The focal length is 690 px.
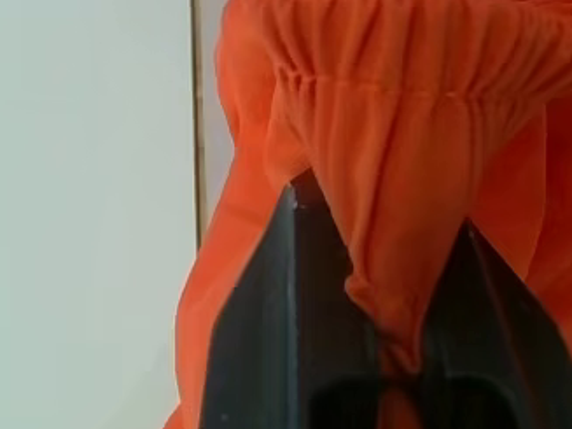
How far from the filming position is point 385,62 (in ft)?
0.19

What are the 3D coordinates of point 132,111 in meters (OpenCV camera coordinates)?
(-0.068, -0.046, 0.305)

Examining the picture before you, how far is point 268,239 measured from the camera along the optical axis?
0.223 feet

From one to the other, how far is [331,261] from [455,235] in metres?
0.01

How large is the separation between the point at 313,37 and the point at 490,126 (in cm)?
1.9

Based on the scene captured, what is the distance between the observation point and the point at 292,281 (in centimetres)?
6.3

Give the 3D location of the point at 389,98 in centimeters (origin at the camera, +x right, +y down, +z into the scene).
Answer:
(0.9, -1.0, 5.9)

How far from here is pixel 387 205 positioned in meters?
0.06

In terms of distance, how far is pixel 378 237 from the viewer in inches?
2.47

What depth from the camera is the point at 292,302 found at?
0.202 ft

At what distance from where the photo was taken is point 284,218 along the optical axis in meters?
0.07

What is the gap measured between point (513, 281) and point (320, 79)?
2.7 centimetres

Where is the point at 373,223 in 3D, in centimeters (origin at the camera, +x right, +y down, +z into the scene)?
(0.8, 0.1, 6.2)

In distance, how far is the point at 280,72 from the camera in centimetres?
6.3

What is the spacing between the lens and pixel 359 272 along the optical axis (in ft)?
0.21

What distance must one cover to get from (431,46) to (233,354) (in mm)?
31
